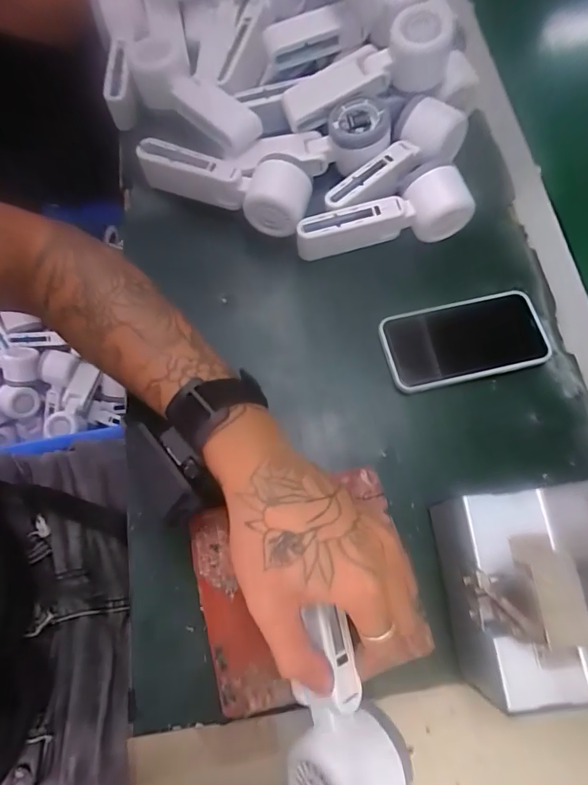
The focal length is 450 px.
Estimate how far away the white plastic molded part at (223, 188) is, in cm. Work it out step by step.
Opposite edges: (143, 173), (312, 195)
True span ≈ 16.8 cm
Span in the image = √((312 - 143)² + (195 - 173)²) = 170 px
Distance from the camera = focal length · true span / span in the image = 450 · 16.8 / 170 = 44.5 cm
